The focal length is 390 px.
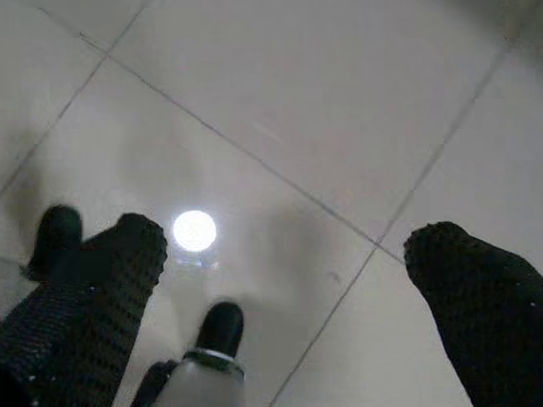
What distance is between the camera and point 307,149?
2.002 feet

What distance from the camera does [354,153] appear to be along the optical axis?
0.615m

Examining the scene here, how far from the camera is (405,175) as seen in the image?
61.7 cm

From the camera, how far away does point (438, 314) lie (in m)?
0.089

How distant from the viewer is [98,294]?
65 mm

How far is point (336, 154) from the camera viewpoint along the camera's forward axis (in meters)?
0.613

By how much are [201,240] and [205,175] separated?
102 mm

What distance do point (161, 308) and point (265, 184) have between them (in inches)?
9.83

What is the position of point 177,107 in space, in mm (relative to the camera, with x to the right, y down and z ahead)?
(-149, -151, 597)

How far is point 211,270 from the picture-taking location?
0.586m

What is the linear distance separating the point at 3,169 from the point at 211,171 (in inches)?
12.44

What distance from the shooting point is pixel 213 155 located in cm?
59.8

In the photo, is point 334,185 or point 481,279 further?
point 334,185

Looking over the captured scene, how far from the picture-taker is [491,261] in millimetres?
77

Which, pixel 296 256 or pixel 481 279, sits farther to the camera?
pixel 296 256

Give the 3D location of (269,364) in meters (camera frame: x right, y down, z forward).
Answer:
(-0.005, 0.247, 0.585)

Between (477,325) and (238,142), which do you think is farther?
(238,142)

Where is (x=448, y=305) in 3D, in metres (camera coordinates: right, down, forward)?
(0.038, 0.022, 0.084)

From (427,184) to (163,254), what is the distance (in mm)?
590

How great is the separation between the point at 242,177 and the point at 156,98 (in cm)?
18.6

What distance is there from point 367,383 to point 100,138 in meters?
0.561
